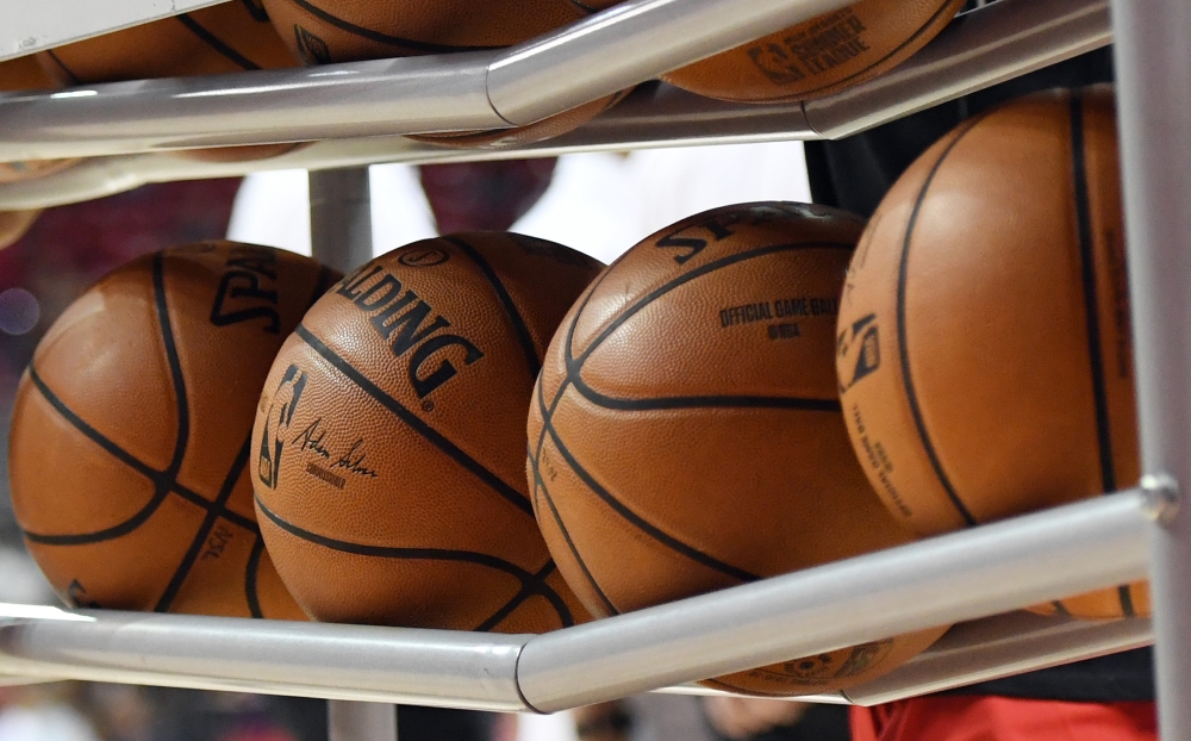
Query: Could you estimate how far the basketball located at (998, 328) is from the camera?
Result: It's roughly 100.7 cm from the lens.
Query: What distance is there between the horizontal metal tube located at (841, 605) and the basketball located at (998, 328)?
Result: The distance is about 14.9 cm.
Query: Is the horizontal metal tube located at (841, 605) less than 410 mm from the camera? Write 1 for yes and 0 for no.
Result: 0
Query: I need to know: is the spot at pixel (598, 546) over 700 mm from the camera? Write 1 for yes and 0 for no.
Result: 1
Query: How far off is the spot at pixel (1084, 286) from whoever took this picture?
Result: It's about 99.7 cm away.
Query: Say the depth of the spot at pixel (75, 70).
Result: It's about 145.6 cm away.
